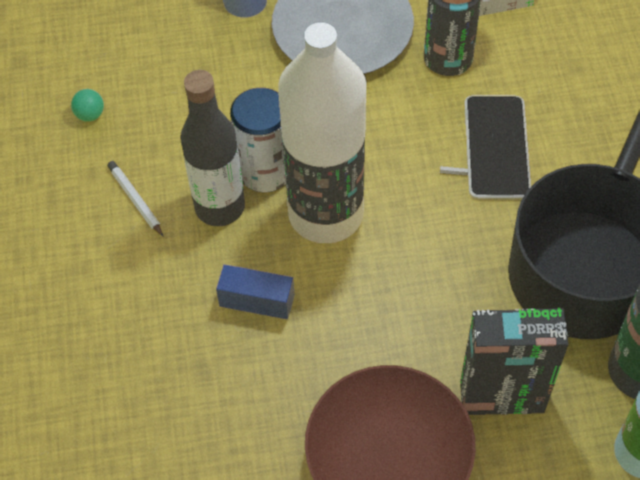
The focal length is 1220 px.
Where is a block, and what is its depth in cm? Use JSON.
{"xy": [255, 291], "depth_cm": 132.0}
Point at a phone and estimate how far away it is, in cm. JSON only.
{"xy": [497, 147], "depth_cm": 145.2}
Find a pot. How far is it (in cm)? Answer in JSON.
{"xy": [581, 243], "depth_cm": 138.6}
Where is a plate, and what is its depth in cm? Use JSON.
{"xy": [354, 24], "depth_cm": 156.0}
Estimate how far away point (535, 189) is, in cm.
132.8
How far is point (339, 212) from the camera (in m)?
1.347
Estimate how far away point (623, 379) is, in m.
1.275
